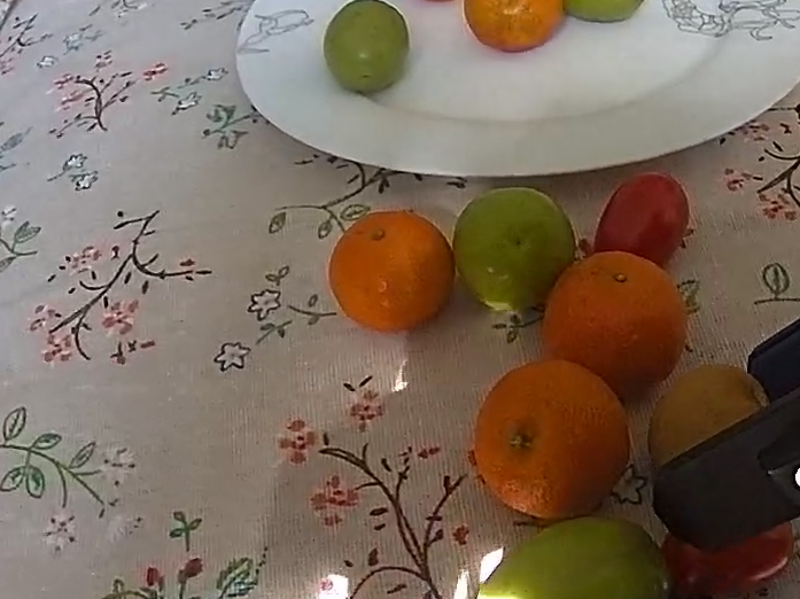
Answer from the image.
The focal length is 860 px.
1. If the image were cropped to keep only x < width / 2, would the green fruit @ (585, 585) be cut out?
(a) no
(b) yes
b
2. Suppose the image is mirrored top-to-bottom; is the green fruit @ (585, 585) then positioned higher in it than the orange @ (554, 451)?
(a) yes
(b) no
a
